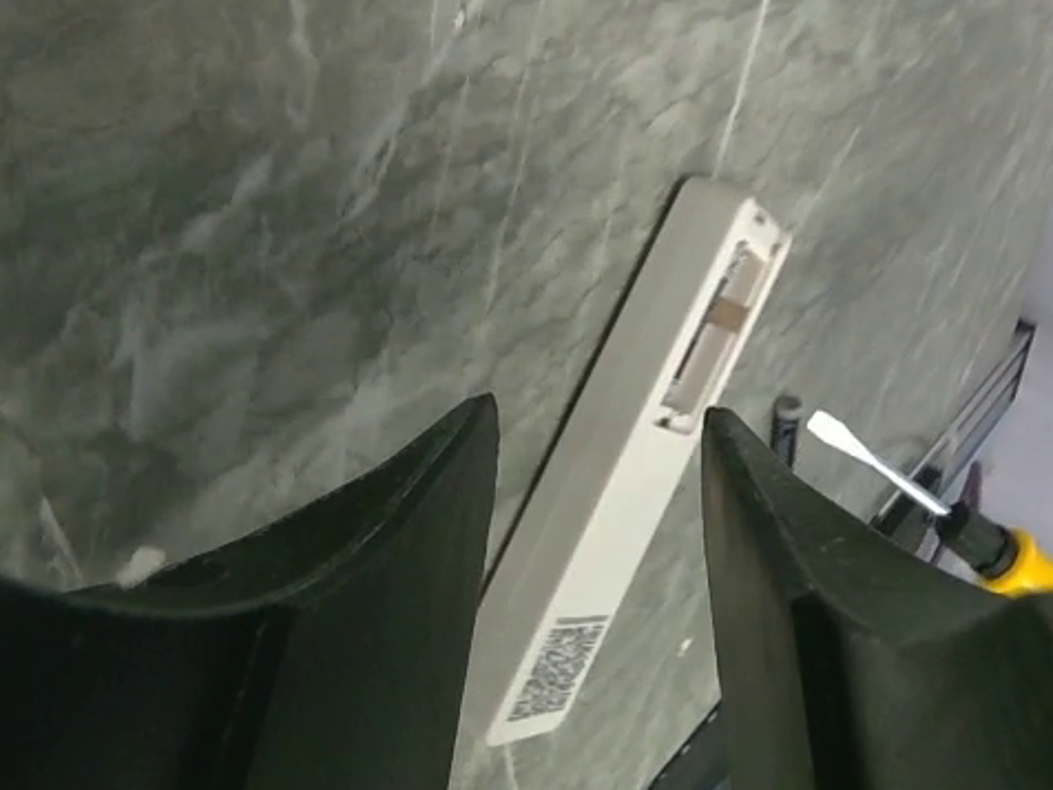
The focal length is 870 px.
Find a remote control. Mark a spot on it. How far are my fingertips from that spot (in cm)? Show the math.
Where the fingertips would meet: at (599, 423), depth: about 14.9 cm
Remote control: at (620, 470), depth: about 20.9 cm
Ahead = object depth - fingertip depth = 20.9 - 14.9 = 6.0 cm
Right of the fingertips: about 0.3 cm
Down from the fingertips: about 1.9 cm
Distance = sqrt(ahead^2 + right^2 + down^2) = sqrt(6.0^2 + 0.3^2 + 1.9^2) = 6.3 cm
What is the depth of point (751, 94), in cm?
23.5
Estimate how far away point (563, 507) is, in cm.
21.0
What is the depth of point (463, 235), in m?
0.170
